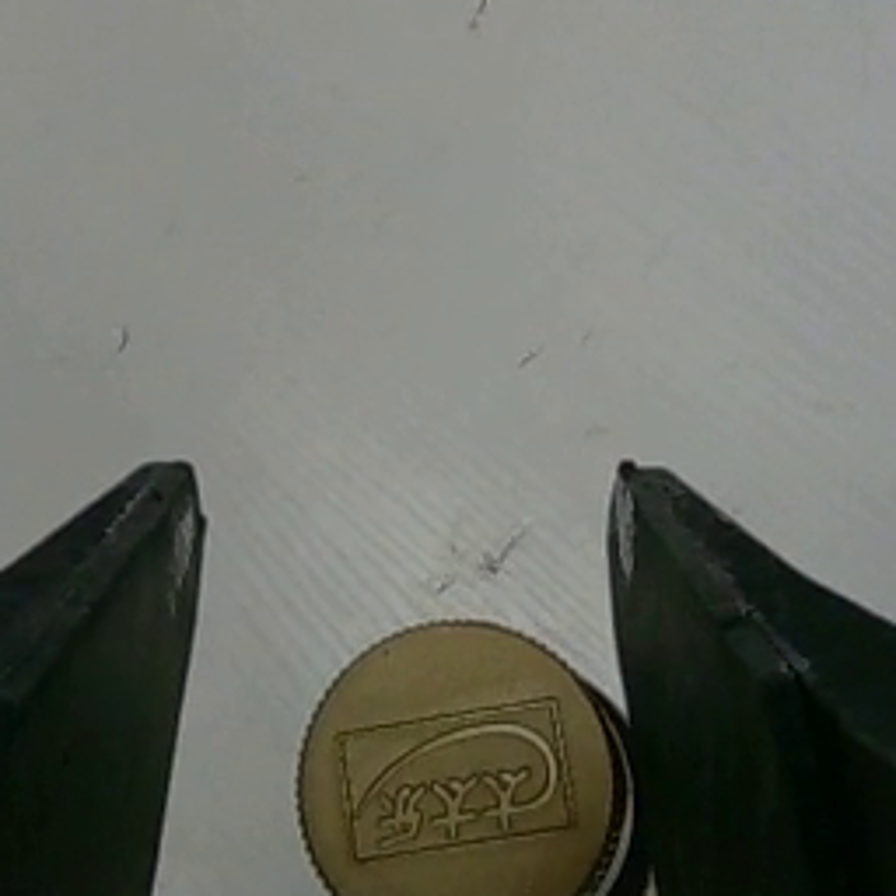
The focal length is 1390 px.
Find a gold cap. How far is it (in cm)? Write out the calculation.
Location: (460, 757)
Edges: (299, 796), (628, 796)
Size in pixels = 628 - 299 = 329 px
True size ≈ 2.7 cm
Depth = focal length × true size / size in pixels = 1390 × 2.7 / 329 = 11.4 cm
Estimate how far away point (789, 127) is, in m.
0.298
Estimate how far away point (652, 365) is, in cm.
28.1
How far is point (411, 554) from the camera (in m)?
0.273
